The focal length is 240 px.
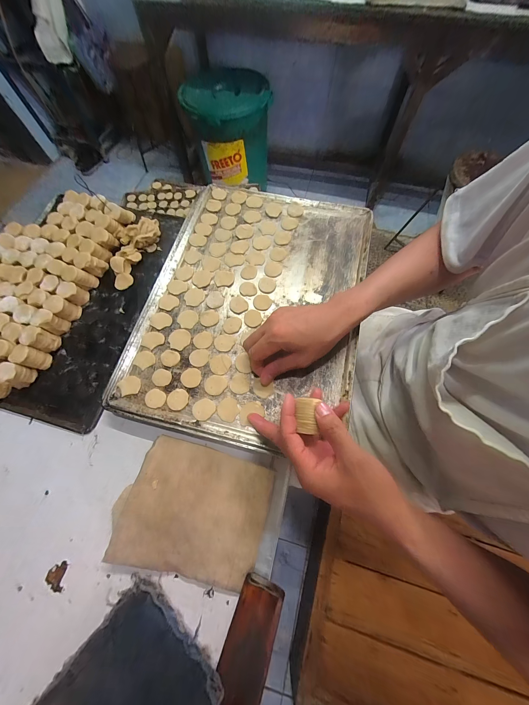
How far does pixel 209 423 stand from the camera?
0.322 metres

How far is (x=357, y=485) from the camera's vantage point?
21.3 centimetres

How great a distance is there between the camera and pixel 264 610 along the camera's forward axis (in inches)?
10.14

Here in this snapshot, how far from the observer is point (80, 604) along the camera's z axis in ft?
0.928

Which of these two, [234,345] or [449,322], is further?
[234,345]

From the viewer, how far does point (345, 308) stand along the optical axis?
0.301 meters

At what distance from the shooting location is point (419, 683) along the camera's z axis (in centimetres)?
69.2

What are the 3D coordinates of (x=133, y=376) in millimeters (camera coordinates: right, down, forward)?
(-192, 36, 347)

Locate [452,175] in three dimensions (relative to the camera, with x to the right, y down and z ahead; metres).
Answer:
(0.713, -0.671, 0.901)

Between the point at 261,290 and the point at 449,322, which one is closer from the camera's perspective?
the point at 449,322

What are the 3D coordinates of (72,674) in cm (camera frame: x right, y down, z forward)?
(-20.6, 34.6, 25.5)

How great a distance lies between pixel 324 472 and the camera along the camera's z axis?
0.230m

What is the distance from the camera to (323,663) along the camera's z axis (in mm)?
699

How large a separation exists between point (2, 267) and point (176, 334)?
347 millimetres

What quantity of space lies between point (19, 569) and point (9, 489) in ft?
0.325

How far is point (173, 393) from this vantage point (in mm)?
340

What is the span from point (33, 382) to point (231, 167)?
4.821 ft

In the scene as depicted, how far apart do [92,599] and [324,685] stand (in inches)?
34.07

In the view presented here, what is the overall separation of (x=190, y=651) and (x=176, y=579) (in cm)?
6.3

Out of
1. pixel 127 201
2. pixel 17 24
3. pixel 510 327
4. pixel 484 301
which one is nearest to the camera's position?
pixel 510 327

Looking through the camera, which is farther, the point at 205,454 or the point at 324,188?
the point at 324,188

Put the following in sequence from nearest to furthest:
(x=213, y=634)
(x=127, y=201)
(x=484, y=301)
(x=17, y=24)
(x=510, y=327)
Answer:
(x=510, y=327)
(x=484, y=301)
(x=213, y=634)
(x=127, y=201)
(x=17, y=24)

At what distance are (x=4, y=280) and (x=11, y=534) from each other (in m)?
0.393
